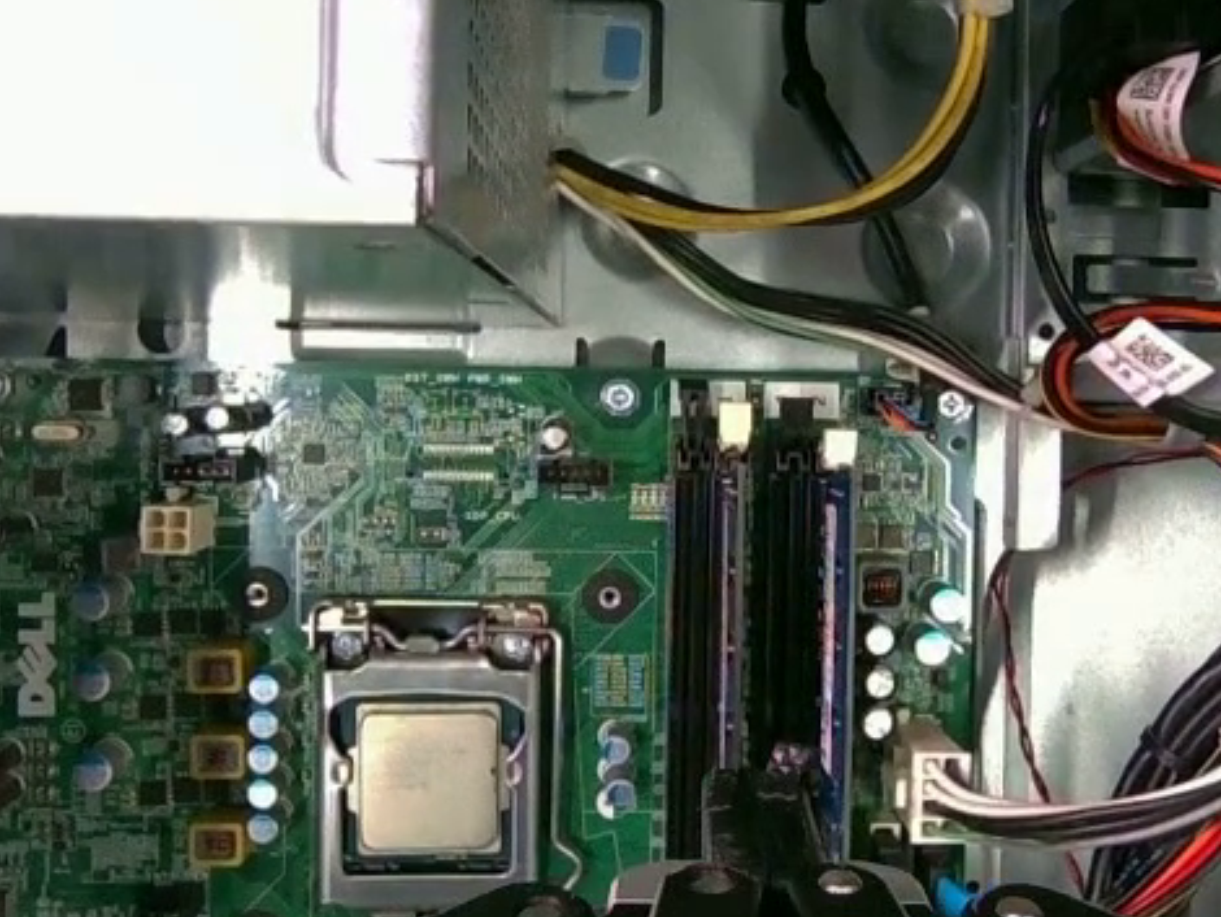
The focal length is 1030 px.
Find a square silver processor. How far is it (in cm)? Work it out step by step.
Location: (427, 785)
Endpoints: (429, 705), (429, 855)
Size in the image = 855 - 705 = 150 px
True size ≈ 3.3 cm
Depth = focal length * true size / size in the image = 1030 * 3.3 / 150 = 22.7 cm
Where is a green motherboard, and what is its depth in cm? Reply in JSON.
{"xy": [271, 661], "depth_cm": 21.9}
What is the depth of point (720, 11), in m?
0.234
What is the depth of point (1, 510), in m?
0.216
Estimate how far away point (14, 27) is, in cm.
7.9
